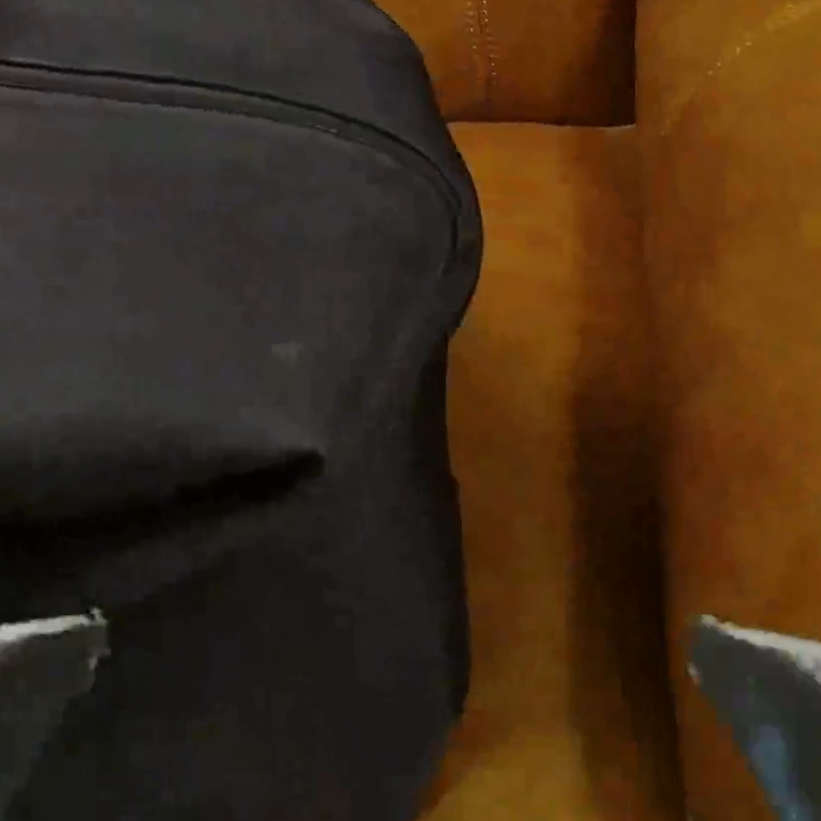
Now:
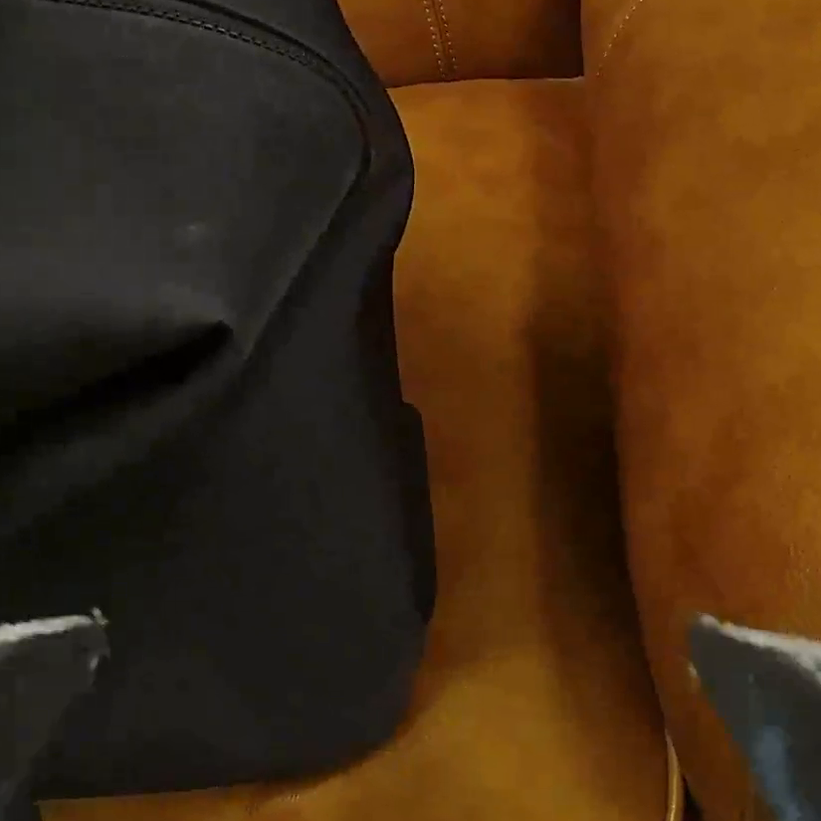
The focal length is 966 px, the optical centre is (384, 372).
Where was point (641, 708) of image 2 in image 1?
[666, 804]
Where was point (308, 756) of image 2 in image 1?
out of view
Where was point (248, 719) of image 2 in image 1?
[272, 798]
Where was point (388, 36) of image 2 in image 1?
[433, 71]
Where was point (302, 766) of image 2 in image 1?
out of view
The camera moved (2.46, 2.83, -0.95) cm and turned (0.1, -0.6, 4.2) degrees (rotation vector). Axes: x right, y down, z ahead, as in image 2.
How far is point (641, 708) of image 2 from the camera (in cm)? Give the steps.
Match in image 1: (666, 804)
Lens distortion: too large to triangulate
Depth ~ 36.9 cm
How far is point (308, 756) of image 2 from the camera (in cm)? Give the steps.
Match in image 1: out of view, so can't triangulate
Depth ~ 36.9 cm
